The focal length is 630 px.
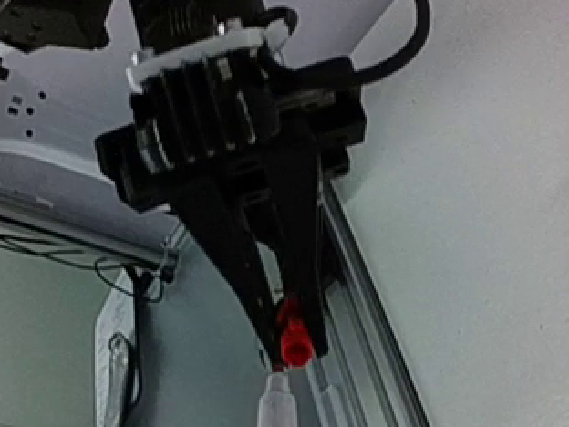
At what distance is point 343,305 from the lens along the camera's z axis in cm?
57.4

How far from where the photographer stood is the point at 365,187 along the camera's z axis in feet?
2.035

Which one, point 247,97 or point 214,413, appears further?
point 214,413

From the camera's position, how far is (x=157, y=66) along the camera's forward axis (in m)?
0.149

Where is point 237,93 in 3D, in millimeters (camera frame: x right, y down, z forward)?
(-11, -29, 148)

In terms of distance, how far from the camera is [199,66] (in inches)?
5.80

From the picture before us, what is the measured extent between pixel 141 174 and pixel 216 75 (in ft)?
0.286

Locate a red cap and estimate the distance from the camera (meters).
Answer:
(294, 340), 0.221 meters

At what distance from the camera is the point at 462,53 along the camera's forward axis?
567mm

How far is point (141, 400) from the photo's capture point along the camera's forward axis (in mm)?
871

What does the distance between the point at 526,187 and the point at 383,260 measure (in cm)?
15.5

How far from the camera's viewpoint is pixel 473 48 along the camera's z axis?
55.7 cm

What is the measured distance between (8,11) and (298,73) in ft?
0.442

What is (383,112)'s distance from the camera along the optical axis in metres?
0.636

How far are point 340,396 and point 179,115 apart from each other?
433mm

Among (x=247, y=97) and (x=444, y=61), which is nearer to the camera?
(x=247, y=97)

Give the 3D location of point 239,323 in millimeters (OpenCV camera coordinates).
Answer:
(-52, 127, 718)
